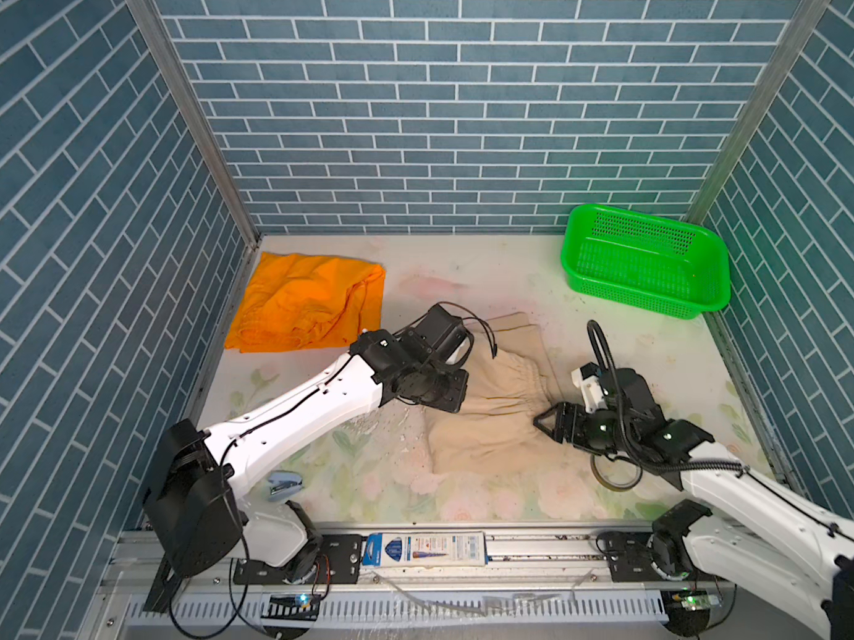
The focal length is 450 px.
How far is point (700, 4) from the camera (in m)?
0.842
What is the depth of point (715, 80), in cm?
95.3
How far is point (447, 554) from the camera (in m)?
0.747
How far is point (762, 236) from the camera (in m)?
0.981
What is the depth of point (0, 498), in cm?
56.8
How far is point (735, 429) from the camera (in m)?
0.907
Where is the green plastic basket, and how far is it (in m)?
(659, 265), 1.180 m
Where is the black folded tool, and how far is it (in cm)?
(164, 590), 70.4 cm
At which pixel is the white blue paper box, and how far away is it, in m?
(380, 549), 0.753 m
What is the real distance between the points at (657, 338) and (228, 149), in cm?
109.9
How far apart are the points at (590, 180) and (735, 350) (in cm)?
53.1
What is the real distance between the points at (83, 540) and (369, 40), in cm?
97.7
